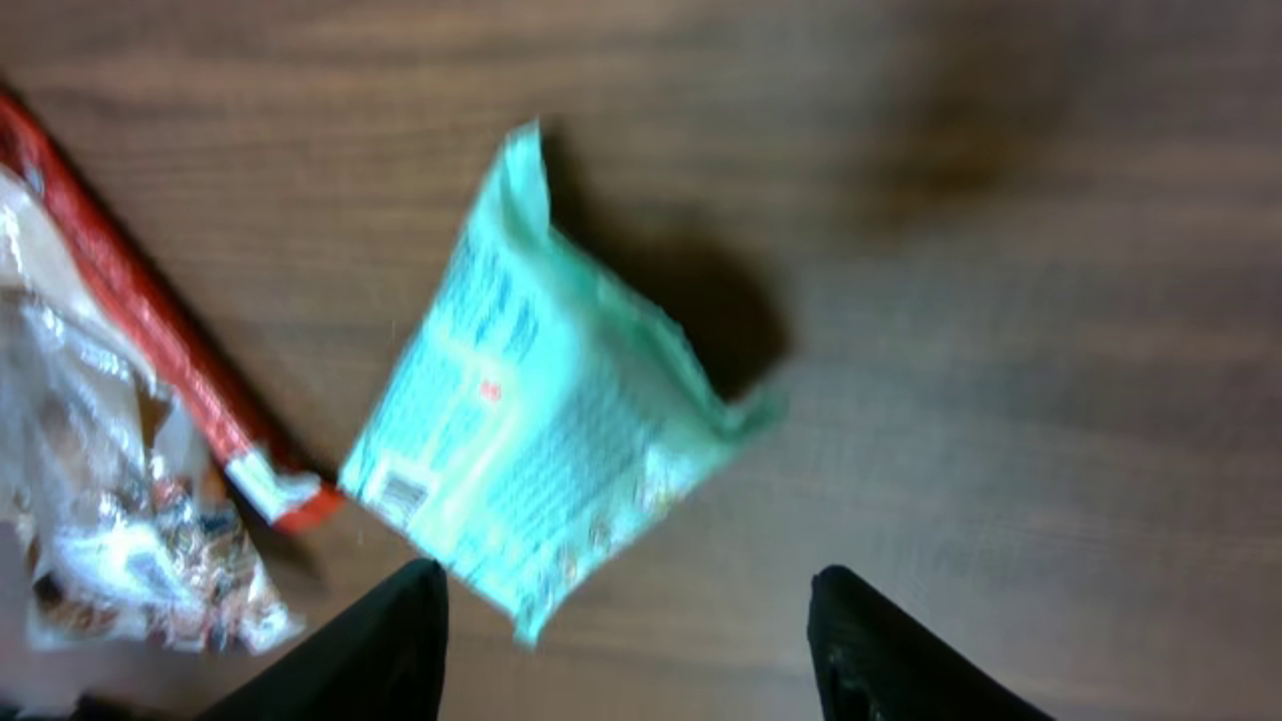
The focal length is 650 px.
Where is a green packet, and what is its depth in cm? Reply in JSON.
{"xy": [553, 423], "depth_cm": 13.8}
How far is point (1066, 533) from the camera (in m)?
0.138
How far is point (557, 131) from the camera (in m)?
0.132
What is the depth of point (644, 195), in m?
0.133
